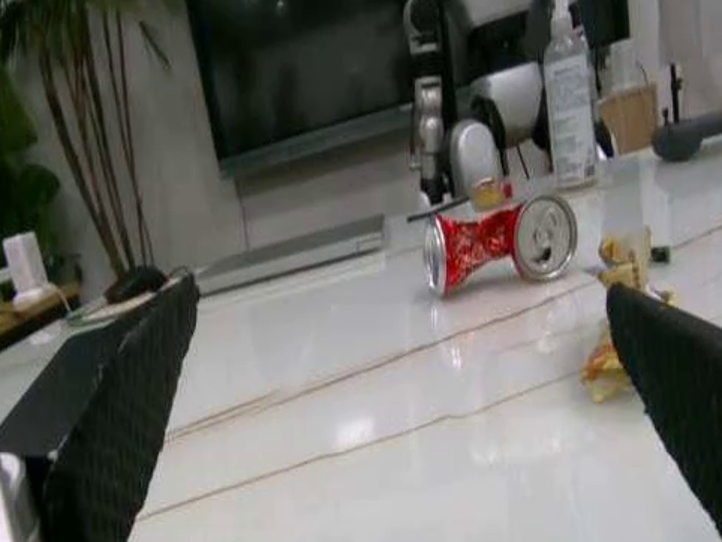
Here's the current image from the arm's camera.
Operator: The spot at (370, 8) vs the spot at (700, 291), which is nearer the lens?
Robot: the spot at (700, 291)
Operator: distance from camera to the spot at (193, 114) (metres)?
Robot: 2.51 metres
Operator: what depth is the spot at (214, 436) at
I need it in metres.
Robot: 0.32 metres
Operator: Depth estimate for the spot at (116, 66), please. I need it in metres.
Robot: 2.40 metres
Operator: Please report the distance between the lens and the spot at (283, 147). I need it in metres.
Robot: 2.38 metres
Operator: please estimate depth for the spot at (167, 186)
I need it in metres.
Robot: 2.59 metres
